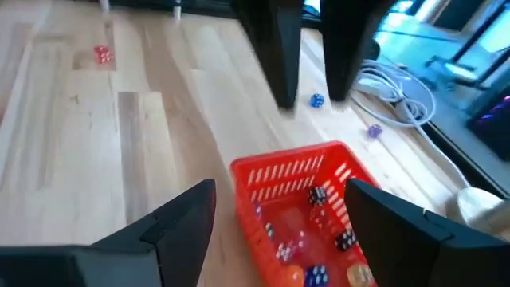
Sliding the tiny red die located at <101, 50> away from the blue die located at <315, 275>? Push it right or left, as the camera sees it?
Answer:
left
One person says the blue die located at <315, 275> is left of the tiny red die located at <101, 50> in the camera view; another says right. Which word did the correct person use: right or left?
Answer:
right
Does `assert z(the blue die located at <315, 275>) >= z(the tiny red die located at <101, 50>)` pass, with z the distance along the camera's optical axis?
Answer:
no
